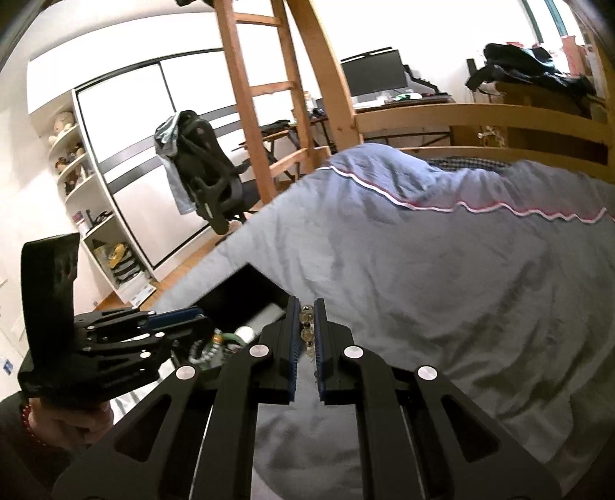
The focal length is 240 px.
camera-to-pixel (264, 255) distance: 43.1 cm
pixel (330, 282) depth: 35.6 cm
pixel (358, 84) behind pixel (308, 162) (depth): 63.8 cm
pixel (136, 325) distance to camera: 16.6 cm
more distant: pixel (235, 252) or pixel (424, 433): Pixel (235, 252)
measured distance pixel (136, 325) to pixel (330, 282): 26.8 cm
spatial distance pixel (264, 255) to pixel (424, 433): 40.2 cm
